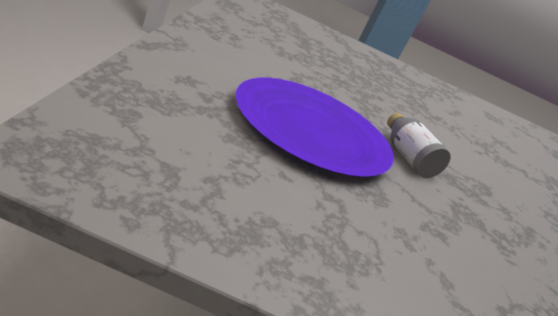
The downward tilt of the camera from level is 28°.
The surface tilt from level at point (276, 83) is 15°.
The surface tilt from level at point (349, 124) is 16°.
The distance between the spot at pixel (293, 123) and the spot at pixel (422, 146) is 205 millimeters.
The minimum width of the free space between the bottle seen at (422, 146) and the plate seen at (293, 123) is 20 millimeters.
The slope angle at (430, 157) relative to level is 90°.
